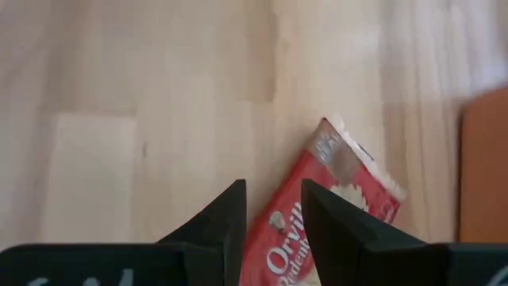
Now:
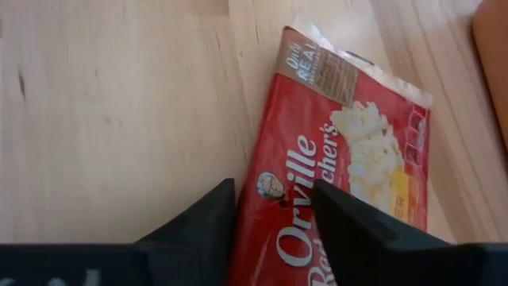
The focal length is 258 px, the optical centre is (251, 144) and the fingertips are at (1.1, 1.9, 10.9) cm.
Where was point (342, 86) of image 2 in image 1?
[345, 170]
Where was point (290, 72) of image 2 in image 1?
[315, 152]
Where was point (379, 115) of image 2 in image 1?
[361, 197]
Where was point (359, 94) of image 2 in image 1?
[354, 179]
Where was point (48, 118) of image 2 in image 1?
[157, 172]
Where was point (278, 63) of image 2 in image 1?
[308, 142]
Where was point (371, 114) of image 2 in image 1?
[356, 195]
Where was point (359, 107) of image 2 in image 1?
[351, 188]
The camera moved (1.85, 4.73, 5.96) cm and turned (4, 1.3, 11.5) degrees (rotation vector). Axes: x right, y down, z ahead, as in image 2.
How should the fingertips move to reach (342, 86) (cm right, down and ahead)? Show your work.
Same point in image 1: (345, 170)
Lens distortion: small
Corrected for the turn = (345, 170) rotated by (-4, -1.3, -11.5) degrees = (344, 169)
Parallax in y = 169 - 86 = 83 px
Pixels from centre = 169 - 144 = 25 px
Depth = (focal length * move down - pixels from centre * move ahead) / parallax = (258 * 4.73 - 25 * 5.96) / 83 = (1220.34 - 149) / 83 = 1071.34 / 83 = 12.9 cm
Right of the camera = (x - centre x) * depth / focal length = (342 - 251) * 12.9 / 258 = 4.6 cm
Down from the camera = (y - centre y) * depth / focal length = (86 - 144) * 12.9 / 258 = -2.9 cm
Offset = (right, down, depth) - fingertips = (4.6, -2.9, 12.9) - (1.1, 1.9, 10.9) = (3.5, -4.8, 2.0) cm
Would the fingertips close on that exact spot? no
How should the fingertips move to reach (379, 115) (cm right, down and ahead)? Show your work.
Same point in image 1: (361, 197)
Lens distortion: small
Corrected for the turn = (361, 197) rotated by (-4, -1.3, -11.5) degrees = (366, 193)
Parallax in y = 193 - 115 = 78 px
Pixels from centre = 193 - 144 = 49 px
Depth = (focal length * move down - pixels from centre * move ahead) / parallax = (258 * 4.73 - 49 * 5.96) / 78 = (1220.34 - 292.04) / 78 = 928.3 / 78 = 11.9 cm
Right of the camera = (x - centre x) * depth / focal length = (379 - 251) * 11.9 / 258 = 5.9 cm
Down from the camera = (y - centre y) * depth / focal length = (115 - 144) * 11.9 / 258 = -1.3 cm
Offset = (right, down, depth) - fingertips = (5.9, -1.3, 11.9) - (1.1, 1.9, 10.9) = (4.8, -3.2, 1.0) cm
Would the fingertips close on that exact spot? no
